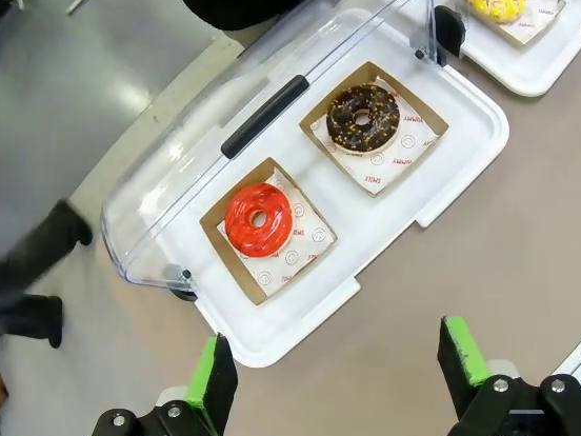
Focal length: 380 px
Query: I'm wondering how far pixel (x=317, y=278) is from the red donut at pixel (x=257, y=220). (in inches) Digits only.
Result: 4.1
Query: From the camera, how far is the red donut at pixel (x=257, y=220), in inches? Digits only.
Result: 19.0
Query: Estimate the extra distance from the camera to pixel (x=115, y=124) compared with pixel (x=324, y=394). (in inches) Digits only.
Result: 55.6
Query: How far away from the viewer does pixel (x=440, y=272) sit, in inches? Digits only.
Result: 16.8
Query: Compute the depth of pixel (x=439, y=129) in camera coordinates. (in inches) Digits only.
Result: 17.4
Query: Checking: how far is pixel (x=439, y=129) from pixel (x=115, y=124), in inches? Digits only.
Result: 72.5
